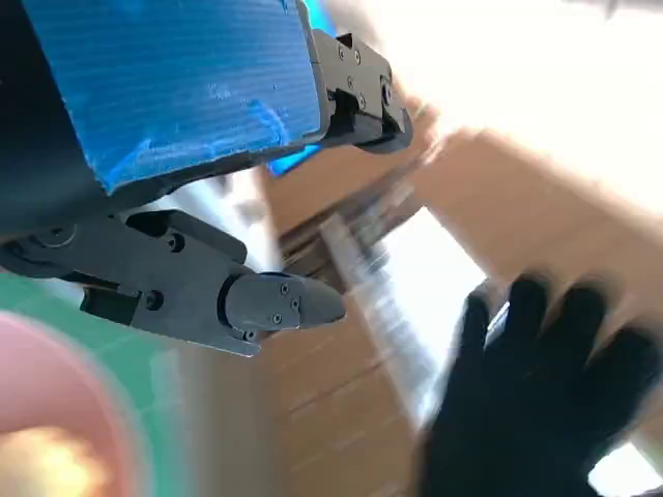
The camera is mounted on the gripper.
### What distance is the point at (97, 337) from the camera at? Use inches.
roughly 18.7 in

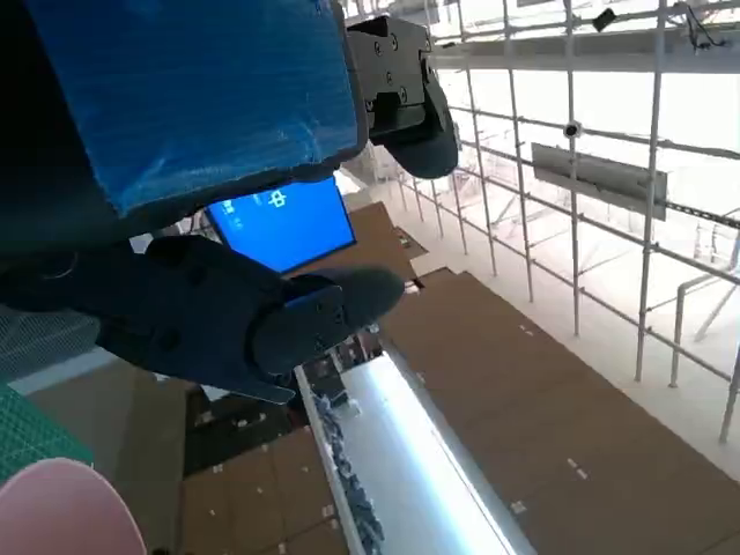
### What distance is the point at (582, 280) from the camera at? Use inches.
roughly 137.0 in

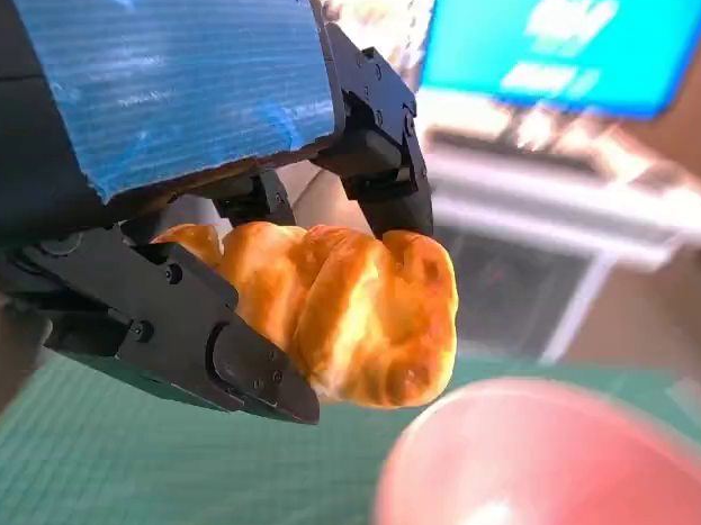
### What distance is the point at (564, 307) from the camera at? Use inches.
roughly 48.9 in

